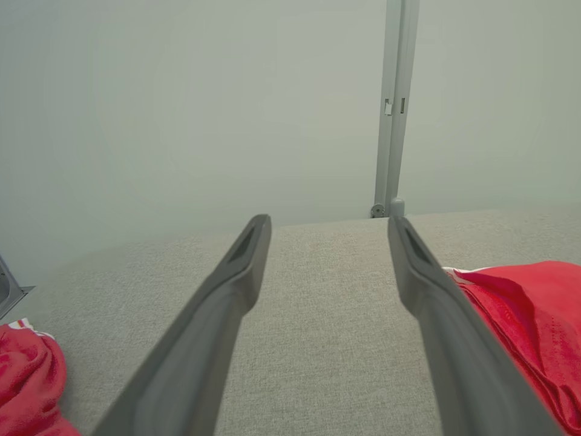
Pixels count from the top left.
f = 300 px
please estimate depth for the spot at pixel [454, 110]
66.0cm
I need the actual distance from the spot at pixel [334, 302] to the spot at pixel [554, 200], not the on-screen one.
88.3cm
What is the direct line distance between the spot at pixel [146, 98] and the spot at pixel [104, 187]?
23.2cm
Which sits closer to the camera, the spot at pixel [146, 98] or the spot at pixel [28, 225], in this frame?
the spot at pixel [146, 98]
